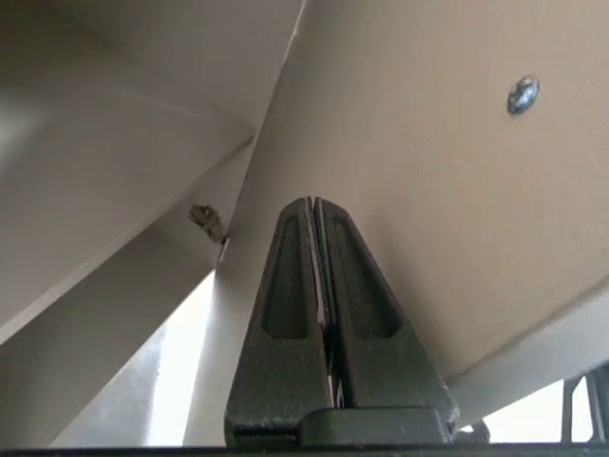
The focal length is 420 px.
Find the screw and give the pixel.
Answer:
(525, 93)

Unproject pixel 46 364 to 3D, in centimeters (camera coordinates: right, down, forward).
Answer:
(-31.1, 16.4, 47.2)

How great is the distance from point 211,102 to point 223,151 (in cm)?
9.0

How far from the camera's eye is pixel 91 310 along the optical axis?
53.7 cm

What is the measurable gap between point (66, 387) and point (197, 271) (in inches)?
10.00

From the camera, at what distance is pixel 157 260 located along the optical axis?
0.637 meters

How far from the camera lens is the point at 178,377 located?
2.239 ft

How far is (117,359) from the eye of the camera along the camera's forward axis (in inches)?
20.45

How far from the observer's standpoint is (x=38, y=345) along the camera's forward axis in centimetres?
47.9

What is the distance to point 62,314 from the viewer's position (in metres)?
0.514

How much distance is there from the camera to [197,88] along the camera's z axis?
0.507 m

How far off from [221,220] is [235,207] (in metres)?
0.039

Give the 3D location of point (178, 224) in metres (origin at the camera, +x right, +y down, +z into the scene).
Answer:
(-0.205, -0.007, 0.656)

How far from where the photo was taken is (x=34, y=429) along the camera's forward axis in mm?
430
